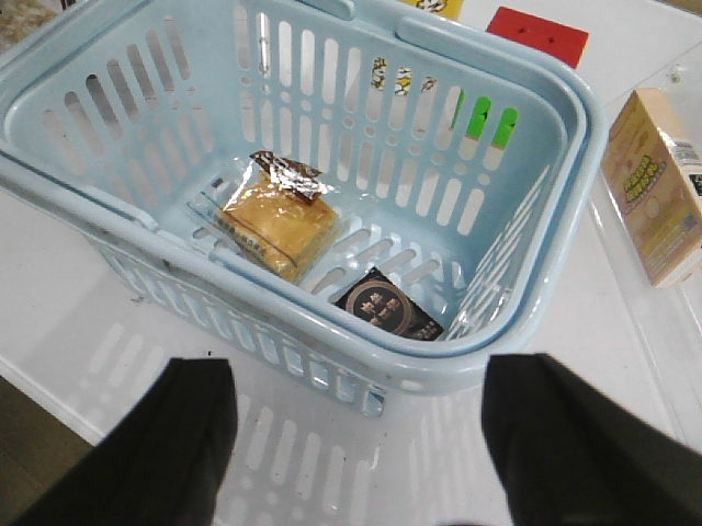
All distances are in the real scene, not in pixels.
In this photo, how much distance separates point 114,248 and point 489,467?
28.3 centimetres

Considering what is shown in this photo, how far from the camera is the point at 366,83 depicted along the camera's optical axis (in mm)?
389

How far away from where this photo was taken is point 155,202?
1.466ft

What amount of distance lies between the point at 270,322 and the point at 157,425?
14.8 centimetres

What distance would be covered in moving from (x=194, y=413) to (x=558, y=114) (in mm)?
300

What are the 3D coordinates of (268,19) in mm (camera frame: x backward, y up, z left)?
(-389, 166, 57)

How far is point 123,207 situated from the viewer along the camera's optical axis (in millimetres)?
253

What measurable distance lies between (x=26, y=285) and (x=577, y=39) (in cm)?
52.3

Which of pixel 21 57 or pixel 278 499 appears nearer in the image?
pixel 21 57

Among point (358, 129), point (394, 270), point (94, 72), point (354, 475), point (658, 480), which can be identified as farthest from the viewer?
point (394, 270)

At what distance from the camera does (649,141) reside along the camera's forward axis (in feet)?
1.49

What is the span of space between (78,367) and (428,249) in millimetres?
289

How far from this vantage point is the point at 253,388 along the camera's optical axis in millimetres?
398

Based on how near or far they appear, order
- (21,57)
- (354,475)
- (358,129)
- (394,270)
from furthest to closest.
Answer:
1. (394,270)
2. (358,129)
3. (354,475)
4. (21,57)

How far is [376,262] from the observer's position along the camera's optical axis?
457 mm

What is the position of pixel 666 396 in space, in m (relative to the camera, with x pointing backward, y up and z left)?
(-0.411, -0.110, -0.240)

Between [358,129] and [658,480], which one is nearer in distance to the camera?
[658,480]

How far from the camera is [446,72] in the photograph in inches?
13.87

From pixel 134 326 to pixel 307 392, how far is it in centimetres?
14.5

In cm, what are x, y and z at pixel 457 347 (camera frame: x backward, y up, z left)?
(-21.9, -4.0, -4.5)

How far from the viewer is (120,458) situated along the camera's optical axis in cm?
7.9

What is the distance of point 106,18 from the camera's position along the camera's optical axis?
0.34m

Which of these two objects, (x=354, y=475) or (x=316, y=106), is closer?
(x=354, y=475)
